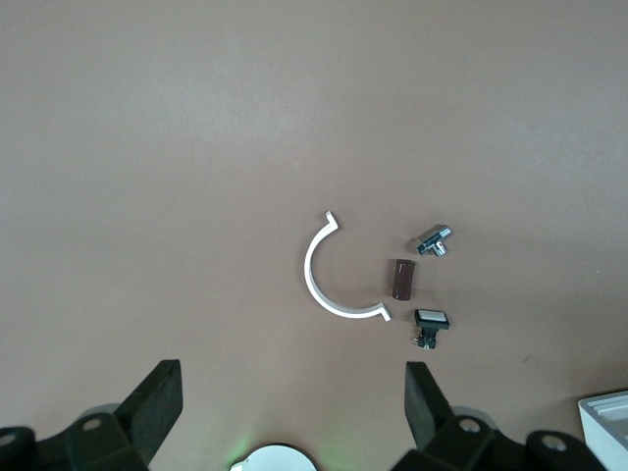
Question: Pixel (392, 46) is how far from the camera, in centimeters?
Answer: About 55.4 centimeters

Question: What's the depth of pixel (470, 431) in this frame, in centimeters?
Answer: About 10.1 centimeters

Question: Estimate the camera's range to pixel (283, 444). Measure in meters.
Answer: About 0.703 meters

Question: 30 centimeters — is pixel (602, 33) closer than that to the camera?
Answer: No

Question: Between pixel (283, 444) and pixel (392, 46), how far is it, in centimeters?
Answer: About 70.3 centimeters

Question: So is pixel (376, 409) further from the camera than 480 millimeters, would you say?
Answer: Yes

